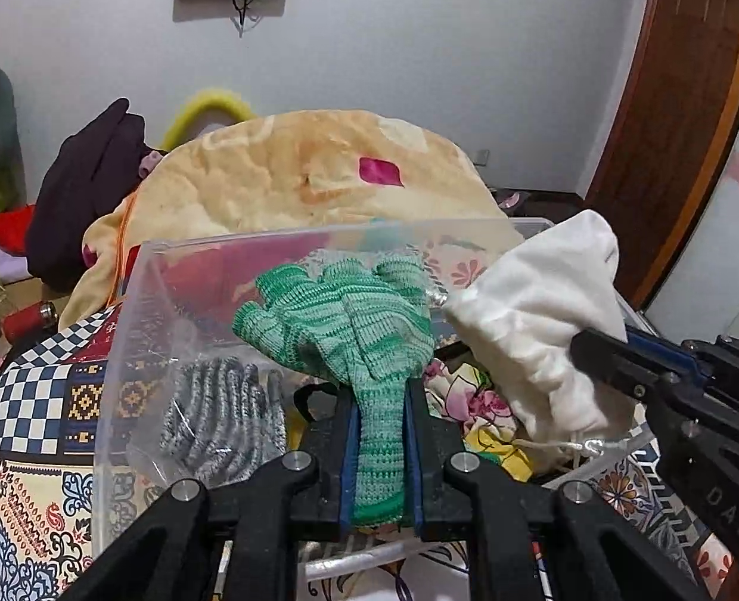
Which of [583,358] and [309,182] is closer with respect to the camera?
[583,358]

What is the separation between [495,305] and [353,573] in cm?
14.1

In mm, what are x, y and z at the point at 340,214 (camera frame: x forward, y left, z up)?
(517, 42, 123)

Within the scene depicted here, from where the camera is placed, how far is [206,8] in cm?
90.2

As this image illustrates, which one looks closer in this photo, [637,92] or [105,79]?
[105,79]

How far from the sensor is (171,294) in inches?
7.34

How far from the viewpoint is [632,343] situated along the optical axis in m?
0.12

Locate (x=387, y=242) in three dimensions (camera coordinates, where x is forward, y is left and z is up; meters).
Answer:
(0.201, -0.010, 0.032)

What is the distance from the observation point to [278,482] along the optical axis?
2.82 inches

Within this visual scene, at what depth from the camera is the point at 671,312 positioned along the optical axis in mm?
1059

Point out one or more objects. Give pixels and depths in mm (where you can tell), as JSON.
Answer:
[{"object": "wooden door", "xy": [683, 93]}, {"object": "grey knit glove", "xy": [224, 415], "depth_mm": 128}, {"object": "clear plastic bin", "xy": [147, 296]}, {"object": "green knit glove", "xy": [350, 319], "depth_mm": 123}, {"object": "folded orange blanket", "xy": [314, 176], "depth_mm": 625}]

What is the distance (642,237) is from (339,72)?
71.82 inches

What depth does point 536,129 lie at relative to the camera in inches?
66.51

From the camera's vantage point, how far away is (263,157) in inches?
24.87

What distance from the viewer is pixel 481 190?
0.74 metres

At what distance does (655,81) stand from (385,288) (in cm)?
229.6

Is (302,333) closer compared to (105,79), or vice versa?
(302,333)

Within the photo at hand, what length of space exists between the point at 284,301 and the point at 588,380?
0.13 m
